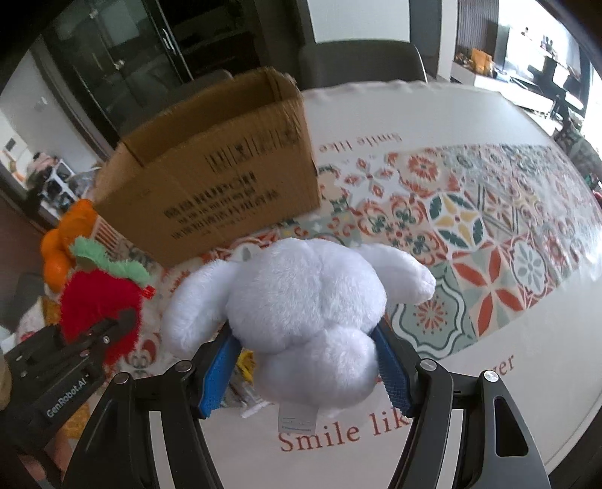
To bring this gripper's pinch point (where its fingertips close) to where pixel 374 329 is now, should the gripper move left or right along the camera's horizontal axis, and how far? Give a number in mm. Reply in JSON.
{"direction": "right", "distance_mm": 30}

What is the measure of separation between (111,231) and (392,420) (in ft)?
1.670

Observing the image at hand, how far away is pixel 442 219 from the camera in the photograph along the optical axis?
258mm

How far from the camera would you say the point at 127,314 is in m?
0.123

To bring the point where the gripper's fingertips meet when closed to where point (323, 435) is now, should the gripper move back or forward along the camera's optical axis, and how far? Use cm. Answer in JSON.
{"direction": "forward", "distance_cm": 5.0}

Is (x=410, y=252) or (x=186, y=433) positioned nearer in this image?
(x=186, y=433)

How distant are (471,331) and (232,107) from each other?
1.324 feet

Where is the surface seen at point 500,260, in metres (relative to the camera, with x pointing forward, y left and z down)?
(0.220, -0.252, 0.002)

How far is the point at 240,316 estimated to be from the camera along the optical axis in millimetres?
93

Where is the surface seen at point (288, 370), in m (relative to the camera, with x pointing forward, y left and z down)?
(0.086, 0.006, 0.045)

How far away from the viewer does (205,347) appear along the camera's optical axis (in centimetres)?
8.6

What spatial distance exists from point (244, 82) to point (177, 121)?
0.105 meters

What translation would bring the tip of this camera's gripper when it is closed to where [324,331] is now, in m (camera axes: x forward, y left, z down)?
(-0.042, -0.007, -0.008)

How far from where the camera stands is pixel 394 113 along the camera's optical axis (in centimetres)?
37.3

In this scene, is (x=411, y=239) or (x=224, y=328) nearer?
(x=224, y=328)

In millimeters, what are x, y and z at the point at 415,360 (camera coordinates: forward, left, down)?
(76, -42, 39)

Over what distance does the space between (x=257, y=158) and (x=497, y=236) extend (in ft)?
1.028

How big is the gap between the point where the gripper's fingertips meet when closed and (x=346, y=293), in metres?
0.044

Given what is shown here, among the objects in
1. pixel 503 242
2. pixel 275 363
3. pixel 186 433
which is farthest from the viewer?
pixel 503 242

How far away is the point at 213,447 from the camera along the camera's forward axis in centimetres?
18.2

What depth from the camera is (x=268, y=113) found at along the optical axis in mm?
155

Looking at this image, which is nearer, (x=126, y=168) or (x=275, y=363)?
(x=275, y=363)

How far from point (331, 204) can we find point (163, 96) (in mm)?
539

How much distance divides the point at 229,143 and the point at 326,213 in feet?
0.507

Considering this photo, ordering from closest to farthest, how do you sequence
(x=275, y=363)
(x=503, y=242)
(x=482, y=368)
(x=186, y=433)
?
(x=186, y=433)
(x=275, y=363)
(x=482, y=368)
(x=503, y=242)

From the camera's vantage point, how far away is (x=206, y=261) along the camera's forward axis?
0.286 metres

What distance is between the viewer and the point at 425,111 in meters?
0.370
